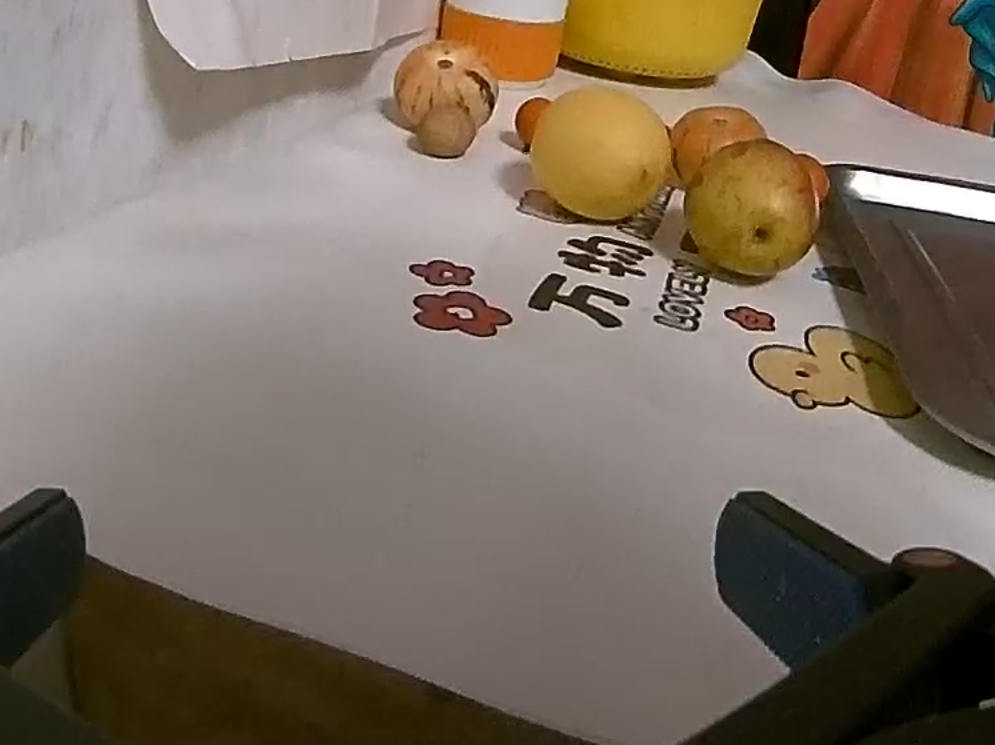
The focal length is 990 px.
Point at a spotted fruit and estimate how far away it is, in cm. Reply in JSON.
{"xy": [443, 80], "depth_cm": 46.6}
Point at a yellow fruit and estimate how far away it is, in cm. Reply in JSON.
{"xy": [600, 151], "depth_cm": 37.9}
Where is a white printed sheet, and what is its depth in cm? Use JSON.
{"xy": [338, 403], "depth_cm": 24.7}
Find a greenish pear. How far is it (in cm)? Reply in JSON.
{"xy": [750, 208], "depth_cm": 33.8}
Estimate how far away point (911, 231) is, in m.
0.44
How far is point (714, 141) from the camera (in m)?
0.43
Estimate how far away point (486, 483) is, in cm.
22.3
